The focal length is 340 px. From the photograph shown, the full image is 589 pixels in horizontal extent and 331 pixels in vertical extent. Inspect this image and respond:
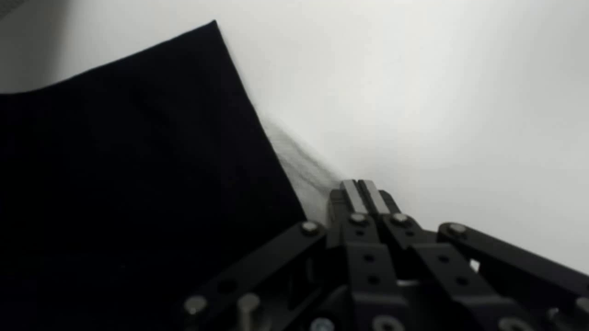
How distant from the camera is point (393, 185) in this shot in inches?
7.21

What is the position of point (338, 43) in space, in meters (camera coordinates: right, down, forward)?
(0.025, -0.069, 0.190)

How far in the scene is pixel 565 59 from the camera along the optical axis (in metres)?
0.167

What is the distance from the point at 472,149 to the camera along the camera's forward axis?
6.90 inches

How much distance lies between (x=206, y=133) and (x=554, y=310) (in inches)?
6.73

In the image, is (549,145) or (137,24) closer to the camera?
(549,145)

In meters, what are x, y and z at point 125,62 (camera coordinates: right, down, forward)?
(-0.101, -0.063, 0.203)

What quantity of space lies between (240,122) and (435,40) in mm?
115

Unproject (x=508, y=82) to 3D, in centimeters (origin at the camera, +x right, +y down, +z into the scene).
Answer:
(10.9, -4.2, 17.2)

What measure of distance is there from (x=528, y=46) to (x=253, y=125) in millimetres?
147

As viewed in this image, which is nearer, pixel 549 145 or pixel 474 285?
pixel 474 285

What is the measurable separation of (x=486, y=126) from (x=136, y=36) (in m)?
0.214

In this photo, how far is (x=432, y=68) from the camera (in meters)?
0.180

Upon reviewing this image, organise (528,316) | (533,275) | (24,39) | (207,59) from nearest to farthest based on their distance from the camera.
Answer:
1. (528,316)
2. (533,275)
3. (207,59)
4. (24,39)

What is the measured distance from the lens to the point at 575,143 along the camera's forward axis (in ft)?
0.543

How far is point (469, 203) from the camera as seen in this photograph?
0.175 m

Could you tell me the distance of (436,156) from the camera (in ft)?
0.586

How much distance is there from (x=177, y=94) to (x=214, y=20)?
5.0 centimetres

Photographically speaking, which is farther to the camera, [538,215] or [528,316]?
[538,215]

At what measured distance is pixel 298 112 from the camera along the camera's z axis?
0.637ft

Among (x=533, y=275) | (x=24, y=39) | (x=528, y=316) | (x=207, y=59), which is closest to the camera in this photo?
(x=528, y=316)

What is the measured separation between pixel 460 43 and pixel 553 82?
0.158 feet

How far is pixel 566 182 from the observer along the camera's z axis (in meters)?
0.166
